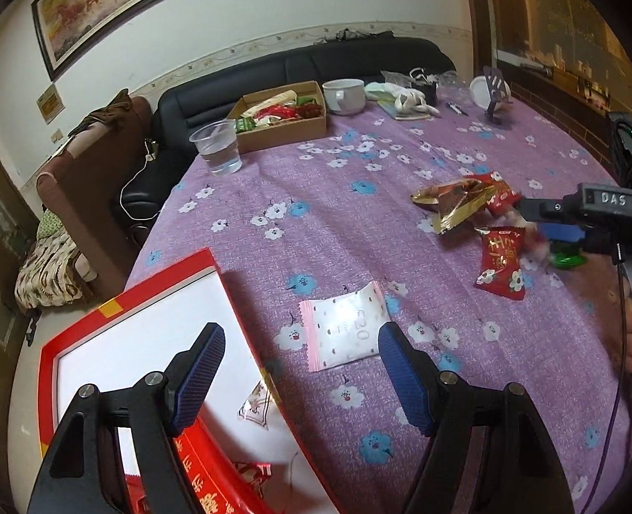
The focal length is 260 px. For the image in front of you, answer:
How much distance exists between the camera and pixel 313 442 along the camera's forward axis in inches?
5.15

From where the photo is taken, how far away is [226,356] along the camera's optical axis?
0.171 meters

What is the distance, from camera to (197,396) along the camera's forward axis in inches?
2.90

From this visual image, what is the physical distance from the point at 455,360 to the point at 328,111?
1.588 feet

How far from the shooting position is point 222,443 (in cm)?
12.8

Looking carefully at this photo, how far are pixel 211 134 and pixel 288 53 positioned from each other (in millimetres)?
1233

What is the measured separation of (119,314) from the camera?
192mm

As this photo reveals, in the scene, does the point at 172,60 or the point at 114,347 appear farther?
the point at 172,60

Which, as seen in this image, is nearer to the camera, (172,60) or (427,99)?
(427,99)

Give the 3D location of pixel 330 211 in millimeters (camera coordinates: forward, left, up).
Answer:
(266, -15, 47)

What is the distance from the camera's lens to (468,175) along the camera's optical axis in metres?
0.270

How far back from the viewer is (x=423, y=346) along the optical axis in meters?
0.160

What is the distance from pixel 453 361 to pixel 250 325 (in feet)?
0.512

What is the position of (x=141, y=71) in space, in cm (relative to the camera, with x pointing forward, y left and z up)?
(106.8, 113.0, 124.1)

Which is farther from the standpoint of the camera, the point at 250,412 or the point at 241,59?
the point at 241,59

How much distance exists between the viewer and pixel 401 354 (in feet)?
0.282

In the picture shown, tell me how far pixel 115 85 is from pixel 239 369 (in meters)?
2.044
